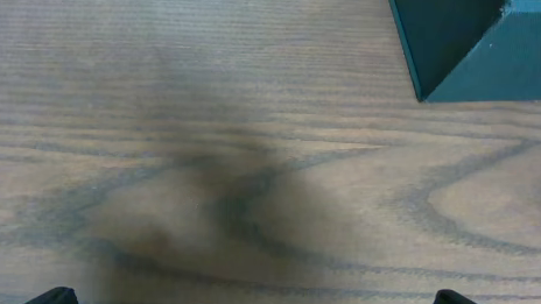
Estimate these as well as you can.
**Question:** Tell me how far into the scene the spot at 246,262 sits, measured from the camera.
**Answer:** About 0.196 meters.

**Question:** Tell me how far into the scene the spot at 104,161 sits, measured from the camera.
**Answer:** About 0.207 meters.

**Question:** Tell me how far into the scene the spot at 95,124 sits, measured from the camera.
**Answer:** About 0.215 meters.

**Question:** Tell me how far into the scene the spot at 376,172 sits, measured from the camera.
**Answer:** About 0.230 meters.

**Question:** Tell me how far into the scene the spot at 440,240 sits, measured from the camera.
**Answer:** About 0.218 meters.

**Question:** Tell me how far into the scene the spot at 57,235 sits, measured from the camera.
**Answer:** About 0.187 meters.

